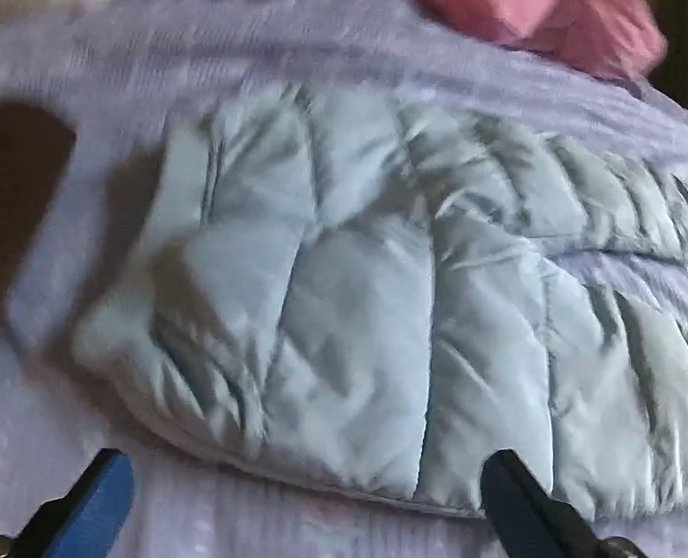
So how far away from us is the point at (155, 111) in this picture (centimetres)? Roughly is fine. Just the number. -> 36
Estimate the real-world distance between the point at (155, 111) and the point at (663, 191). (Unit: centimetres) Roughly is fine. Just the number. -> 47
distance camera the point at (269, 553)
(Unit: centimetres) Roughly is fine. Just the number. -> 16
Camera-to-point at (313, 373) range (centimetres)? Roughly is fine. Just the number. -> 18
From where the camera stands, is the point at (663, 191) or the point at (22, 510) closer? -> point at (22, 510)
